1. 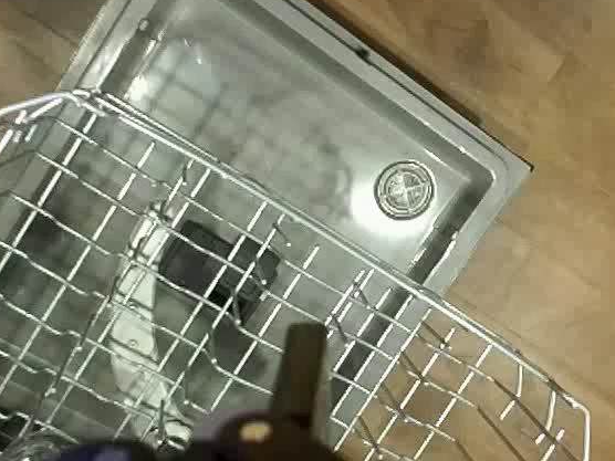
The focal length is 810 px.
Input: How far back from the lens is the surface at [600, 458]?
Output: 1.547 metres
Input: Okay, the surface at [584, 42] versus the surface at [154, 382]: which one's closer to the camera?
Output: The surface at [154, 382]
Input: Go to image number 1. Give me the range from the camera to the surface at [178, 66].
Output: 1.089 metres
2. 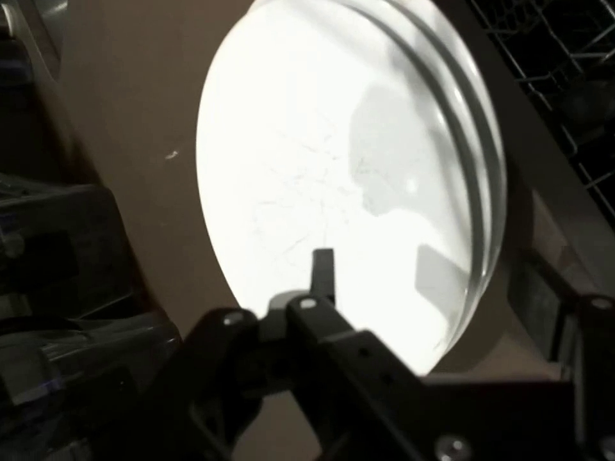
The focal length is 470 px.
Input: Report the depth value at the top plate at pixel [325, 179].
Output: 0.225 metres
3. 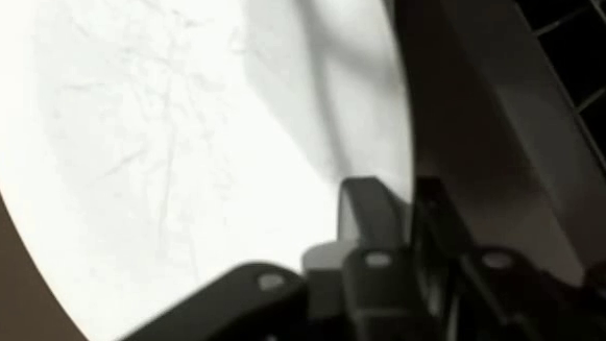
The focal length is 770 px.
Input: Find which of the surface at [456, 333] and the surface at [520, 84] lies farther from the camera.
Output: The surface at [520, 84]
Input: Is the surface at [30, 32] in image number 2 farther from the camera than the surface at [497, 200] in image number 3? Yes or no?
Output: Yes
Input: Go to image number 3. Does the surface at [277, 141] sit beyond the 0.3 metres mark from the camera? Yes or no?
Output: No
